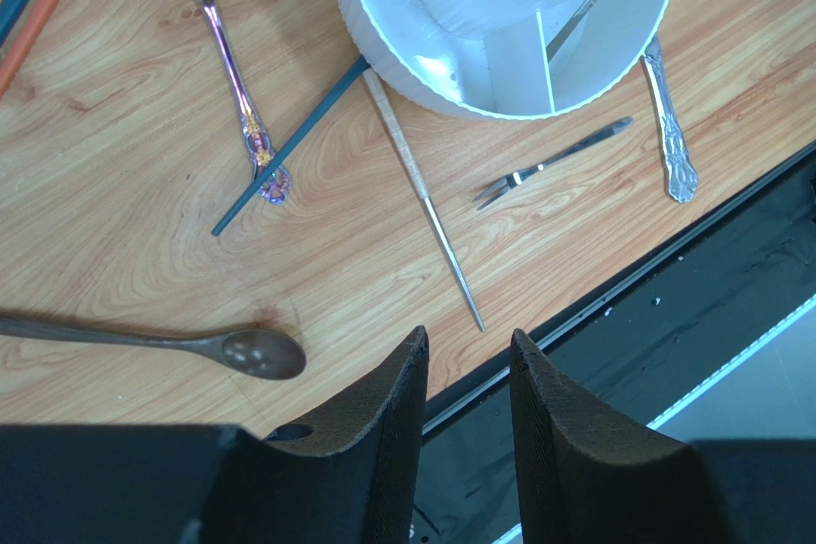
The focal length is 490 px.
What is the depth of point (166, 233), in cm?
27.2
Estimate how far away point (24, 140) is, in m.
0.241
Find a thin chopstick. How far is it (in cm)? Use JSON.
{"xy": [250, 190], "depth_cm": 27.1}
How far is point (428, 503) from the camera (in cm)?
37.5
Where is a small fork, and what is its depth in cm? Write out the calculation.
Position in the image: (515, 178)
Endpoints: (477, 201), (629, 116)
Size in pixels = sqrt((629 - 477)^2 + (201 - 116)^2) = 174 px
Actual size: about 12.2 cm
Distance = focal length * actual size / size in pixels = 490 * 12.2 / 174 = 34.4 cm
